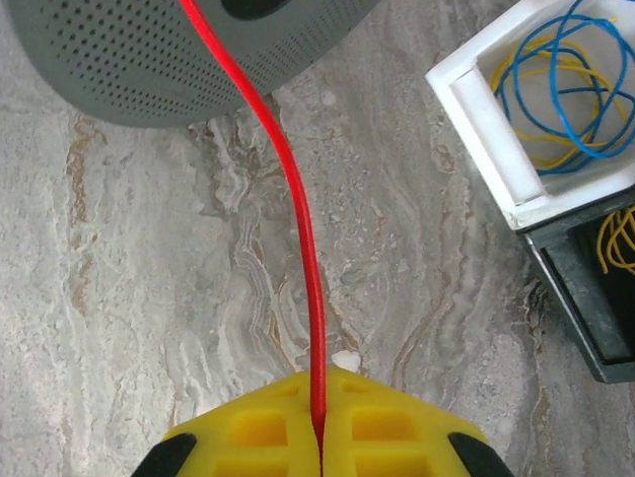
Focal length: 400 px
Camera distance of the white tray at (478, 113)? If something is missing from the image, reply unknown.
About 25.2 centimetres
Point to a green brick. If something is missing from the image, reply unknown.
unknown
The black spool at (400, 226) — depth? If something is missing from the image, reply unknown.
unknown
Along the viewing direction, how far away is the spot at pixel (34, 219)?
About 22.8 centimetres
